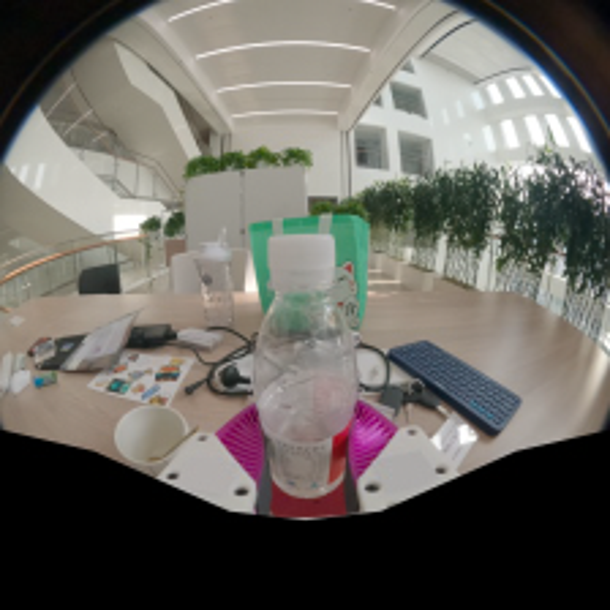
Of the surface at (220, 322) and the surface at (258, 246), the surface at (220, 322) is lower.
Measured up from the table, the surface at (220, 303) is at 0.07 m.
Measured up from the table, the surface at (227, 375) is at 0.03 m.
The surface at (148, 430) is 0.05 m above the table.
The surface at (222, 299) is 0.08 m above the table.
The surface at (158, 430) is 0.05 m above the table.
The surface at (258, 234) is 0.22 m above the table.
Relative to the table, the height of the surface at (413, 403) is 0.00 m.
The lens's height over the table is 0.24 m.
